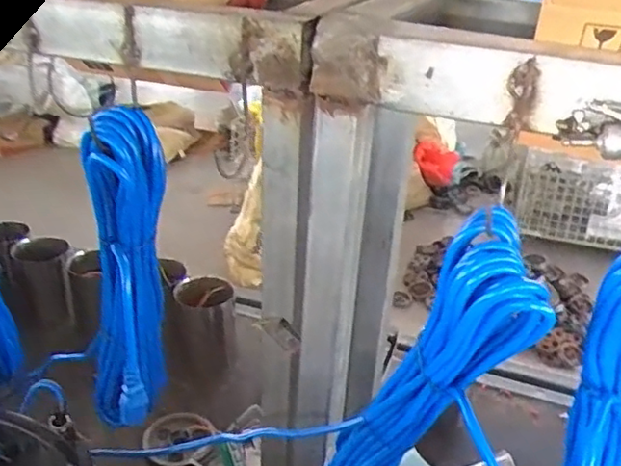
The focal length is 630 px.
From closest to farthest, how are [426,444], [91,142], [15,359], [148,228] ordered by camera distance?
[91,142] < [148,228] < [15,359] < [426,444]

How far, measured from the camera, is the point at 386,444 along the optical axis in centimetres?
56.9

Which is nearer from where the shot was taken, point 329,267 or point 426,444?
point 329,267

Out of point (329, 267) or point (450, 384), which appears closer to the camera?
point (450, 384)

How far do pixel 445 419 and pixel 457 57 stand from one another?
0.92m

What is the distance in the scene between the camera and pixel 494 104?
1.526 feet

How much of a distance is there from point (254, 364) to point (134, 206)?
85.5 cm

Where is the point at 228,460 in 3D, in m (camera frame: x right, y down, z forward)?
(-0.138, 0.385, 1.066)

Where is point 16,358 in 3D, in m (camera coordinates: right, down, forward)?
(-0.375, 0.160, 0.805)

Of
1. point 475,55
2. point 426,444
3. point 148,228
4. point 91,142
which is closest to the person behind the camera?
point 475,55

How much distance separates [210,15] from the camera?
21.15 inches

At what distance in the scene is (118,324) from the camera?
650mm

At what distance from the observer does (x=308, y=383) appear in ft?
2.14

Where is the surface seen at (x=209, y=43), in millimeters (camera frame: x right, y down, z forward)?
(-88, -165, 551)

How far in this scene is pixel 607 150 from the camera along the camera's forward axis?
0.42 metres

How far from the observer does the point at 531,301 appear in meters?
0.42

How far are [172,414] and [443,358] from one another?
81.6 cm

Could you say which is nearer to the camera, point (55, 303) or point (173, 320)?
point (173, 320)

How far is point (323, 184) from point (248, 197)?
2272 mm

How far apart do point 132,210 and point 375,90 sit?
26.0 cm

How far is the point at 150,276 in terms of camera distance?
630 millimetres

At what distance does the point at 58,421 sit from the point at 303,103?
1.420ft

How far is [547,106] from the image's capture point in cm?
44.5
